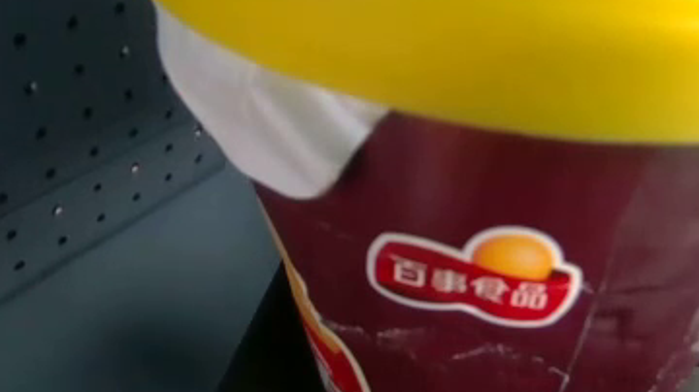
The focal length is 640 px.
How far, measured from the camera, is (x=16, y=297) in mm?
356

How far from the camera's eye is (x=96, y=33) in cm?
31.5

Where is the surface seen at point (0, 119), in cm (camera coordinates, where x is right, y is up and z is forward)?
(-15.2, 3.4, 29.8)

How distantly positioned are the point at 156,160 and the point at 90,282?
7.9cm

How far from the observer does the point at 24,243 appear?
0.34 metres

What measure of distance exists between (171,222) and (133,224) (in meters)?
0.02

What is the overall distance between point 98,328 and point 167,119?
123 mm

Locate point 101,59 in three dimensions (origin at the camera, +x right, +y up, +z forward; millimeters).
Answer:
(-119, 67, 325)

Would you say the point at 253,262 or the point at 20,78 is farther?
the point at 253,262

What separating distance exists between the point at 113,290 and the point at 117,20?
14.7 centimetres

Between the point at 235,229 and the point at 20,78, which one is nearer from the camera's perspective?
the point at 20,78

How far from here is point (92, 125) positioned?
342 millimetres

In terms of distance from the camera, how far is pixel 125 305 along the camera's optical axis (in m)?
0.36

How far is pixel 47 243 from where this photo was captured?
0.36 metres

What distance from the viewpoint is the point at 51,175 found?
1.111ft

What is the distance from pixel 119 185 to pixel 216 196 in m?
0.07

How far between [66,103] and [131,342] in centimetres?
12.6

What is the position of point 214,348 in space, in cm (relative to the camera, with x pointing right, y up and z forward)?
(-7.1, -8.2, 35.3)

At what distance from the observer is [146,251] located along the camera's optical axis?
1.294ft

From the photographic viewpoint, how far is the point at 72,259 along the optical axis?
1.243 feet
